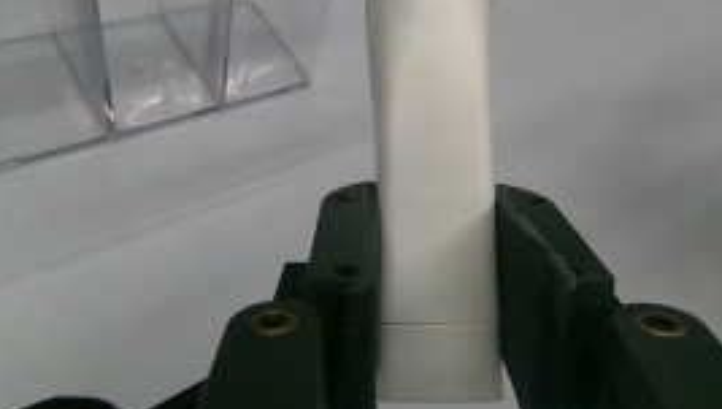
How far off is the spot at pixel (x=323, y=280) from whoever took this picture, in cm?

Approximately 7.3 centimeters.

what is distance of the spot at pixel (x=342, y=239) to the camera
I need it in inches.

That's 3.2 inches.

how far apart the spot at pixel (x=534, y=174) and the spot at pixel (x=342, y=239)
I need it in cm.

18.7 centimeters or so.

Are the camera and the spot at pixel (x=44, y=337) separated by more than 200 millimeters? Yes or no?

no

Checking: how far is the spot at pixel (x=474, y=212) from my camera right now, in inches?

Depth: 3.5 inches.

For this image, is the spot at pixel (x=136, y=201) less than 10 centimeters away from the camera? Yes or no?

no

